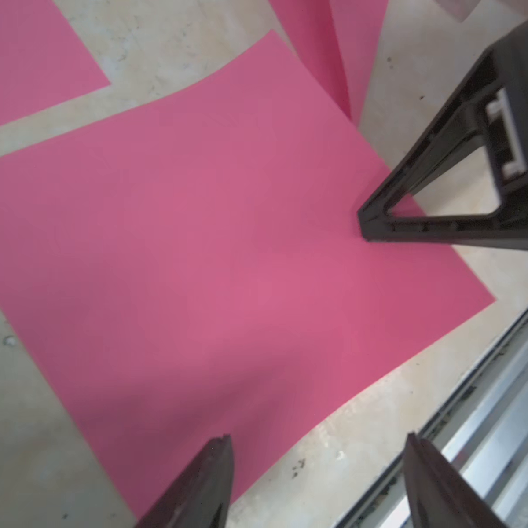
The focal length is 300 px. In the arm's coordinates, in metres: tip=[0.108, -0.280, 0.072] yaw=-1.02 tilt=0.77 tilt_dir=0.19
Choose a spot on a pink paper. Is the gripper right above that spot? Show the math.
Pink paper: pixel (199, 298)
Where the gripper would land: (269, 410)
Offset right in the picture ≈ -0.038 m
Offset up in the picture ≈ 0.051 m
Picture right, in the arm's axes = (cos(yaw), sin(yaw)) = (cos(-1.02), sin(-1.02)) = (0.523, -0.852)
Picture up, in the arm's axes = (-sin(yaw), cos(yaw)) = (0.852, 0.523)
Move = offset right × picture right + offset up × picture up = -0.038 × (0.523, -0.852) + 0.051 × (0.852, 0.523) = (0.024, 0.059) m
New position = tip + move = (0.108, -0.280) + (0.024, 0.059) = (0.132, -0.221) m
Length of the move = √(0.024² + 0.059²) = 0.064 m
Lined up (within 0.02 m)? 0.064 ≥ 0.02, so no
